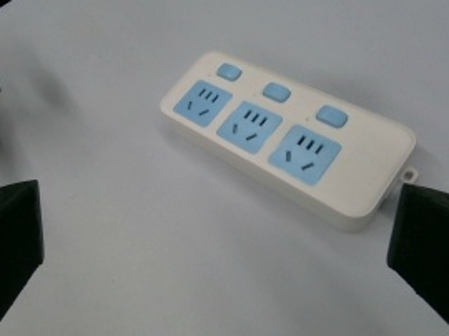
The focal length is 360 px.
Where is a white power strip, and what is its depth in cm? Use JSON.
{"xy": [323, 150], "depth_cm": 22.4}
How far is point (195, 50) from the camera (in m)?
0.338
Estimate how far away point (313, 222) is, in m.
0.233
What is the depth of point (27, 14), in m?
0.452
